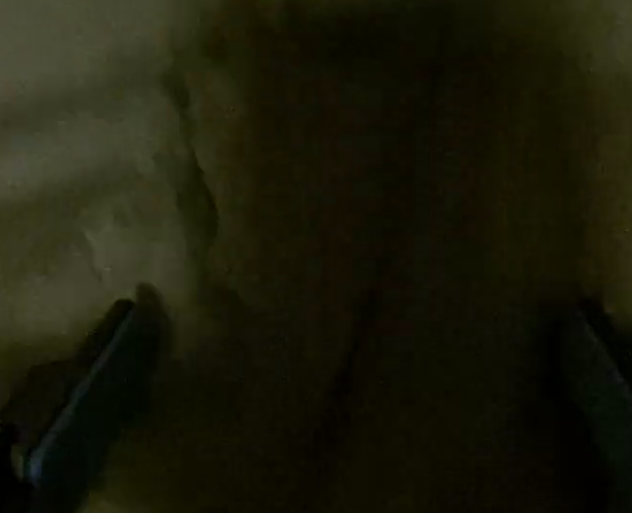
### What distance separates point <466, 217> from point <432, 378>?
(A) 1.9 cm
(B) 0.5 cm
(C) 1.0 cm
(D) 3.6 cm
D

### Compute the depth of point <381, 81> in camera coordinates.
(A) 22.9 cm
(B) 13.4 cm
B

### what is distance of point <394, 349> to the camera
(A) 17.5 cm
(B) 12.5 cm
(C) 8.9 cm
B

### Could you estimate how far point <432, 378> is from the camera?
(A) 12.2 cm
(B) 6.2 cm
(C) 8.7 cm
A

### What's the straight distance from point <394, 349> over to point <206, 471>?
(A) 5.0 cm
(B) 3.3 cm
A

